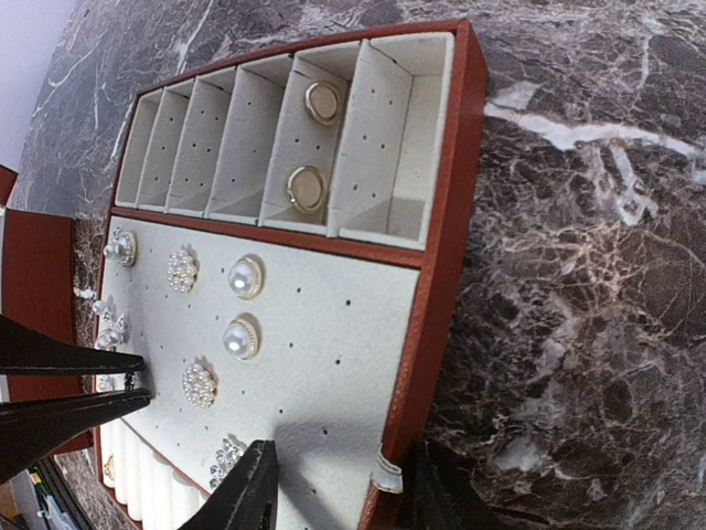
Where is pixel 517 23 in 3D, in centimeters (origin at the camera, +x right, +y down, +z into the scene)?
(5.2, -7.2, 8.9)

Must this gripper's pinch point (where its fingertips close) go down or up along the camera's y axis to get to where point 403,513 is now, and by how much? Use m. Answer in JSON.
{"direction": "down", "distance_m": 0.018}

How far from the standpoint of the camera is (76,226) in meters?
0.232

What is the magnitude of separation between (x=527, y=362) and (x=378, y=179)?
6.1 centimetres

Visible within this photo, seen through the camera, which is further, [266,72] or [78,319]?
[78,319]

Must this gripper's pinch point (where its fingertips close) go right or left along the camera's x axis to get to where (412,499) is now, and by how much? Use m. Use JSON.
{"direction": "right", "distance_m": 0.018}

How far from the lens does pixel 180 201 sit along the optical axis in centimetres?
12.7

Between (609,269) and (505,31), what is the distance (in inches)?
2.91

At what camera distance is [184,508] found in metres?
0.114

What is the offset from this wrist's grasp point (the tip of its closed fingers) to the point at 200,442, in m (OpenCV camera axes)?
(-0.048, 0.006, 0.016)

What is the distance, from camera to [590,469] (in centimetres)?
7.2

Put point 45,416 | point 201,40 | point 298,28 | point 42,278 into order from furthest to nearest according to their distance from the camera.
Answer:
point 42,278 → point 201,40 → point 298,28 → point 45,416

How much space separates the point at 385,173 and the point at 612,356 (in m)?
0.075

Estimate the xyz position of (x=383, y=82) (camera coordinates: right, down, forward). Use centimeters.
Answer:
(1.1, -4.9, 9.3)

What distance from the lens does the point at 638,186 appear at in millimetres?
72

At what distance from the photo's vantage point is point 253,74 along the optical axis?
4.44 inches

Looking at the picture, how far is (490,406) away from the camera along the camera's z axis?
8.8 centimetres

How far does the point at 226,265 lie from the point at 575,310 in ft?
0.311

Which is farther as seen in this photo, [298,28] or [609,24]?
[298,28]

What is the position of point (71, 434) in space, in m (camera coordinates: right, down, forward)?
(-0.084, 0.052, 0.088)

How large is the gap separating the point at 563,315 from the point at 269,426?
0.266 ft

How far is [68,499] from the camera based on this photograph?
25.2 centimetres

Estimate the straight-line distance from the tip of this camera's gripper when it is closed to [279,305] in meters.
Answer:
0.045

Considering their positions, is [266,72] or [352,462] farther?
[266,72]

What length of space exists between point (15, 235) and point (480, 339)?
283mm

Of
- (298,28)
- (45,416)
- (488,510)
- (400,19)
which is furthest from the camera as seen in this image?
(298,28)

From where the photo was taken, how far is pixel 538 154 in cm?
8.6
